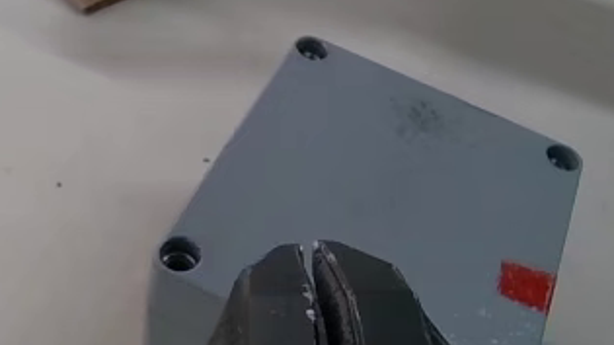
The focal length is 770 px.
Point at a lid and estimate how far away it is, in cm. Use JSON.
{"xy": [392, 180], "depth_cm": 15.8}
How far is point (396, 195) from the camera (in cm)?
15.5
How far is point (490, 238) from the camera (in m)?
0.16
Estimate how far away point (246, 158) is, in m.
0.15
